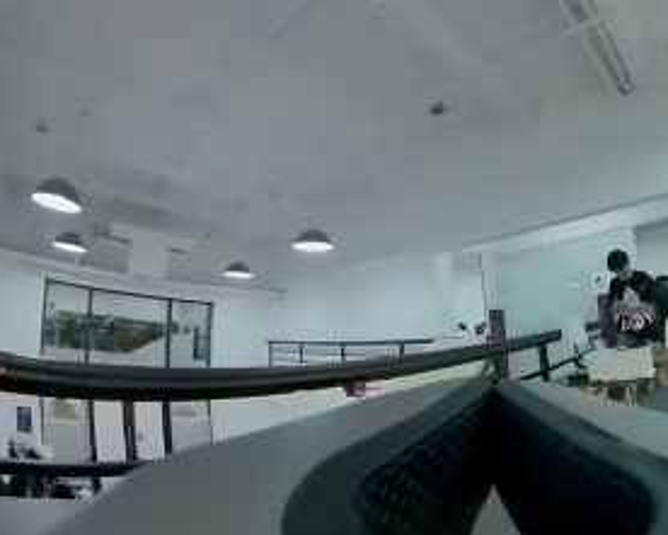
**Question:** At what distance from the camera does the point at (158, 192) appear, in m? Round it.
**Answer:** Maybe 6.19m.

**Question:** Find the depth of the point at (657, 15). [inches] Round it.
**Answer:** 68in or so.

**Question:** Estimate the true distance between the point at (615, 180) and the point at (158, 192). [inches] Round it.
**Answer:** The distance is about 259in.

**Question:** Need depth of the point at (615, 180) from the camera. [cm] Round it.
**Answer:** Estimated at 285cm.

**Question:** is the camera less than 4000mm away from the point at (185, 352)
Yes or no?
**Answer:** no

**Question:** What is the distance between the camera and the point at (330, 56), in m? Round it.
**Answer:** That's 3.29m.

